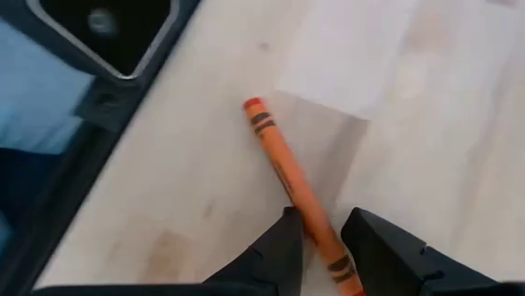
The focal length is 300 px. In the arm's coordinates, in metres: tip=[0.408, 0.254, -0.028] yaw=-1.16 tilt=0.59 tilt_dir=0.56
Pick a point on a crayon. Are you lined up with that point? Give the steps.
Crayon: pixel (335, 258)
Spot straight below the gripper: (335, 219)
Error right in the picture ≈ 0.000 m
Error up in the picture ≈ -0.012 m
Picture right, in the arm's axes = (cos(yaw), sin(yaw)) = (cos(-1.16), sin(-1.16)) = (0.399, -0.917)
Picture up, in the arm's axes = (-sin(yaw), cos(yaw)) = (0.917, 0.399)
Move = error right × picture right + error up × picture up = 0.000 × (0.399, -0.917) + (-0.012) × (0.917, 0.399) = (-0.011, -0.005) m
Target = tip + move = (0.408, 0.254) + (-0.011, -0.005) = (0.397, 0.249) m
Distance to move = √((-0.011)² + (-0.005)²) = 0.012 m
Lined up (within 0.02 m)? 0.012 < 0.02, so yes
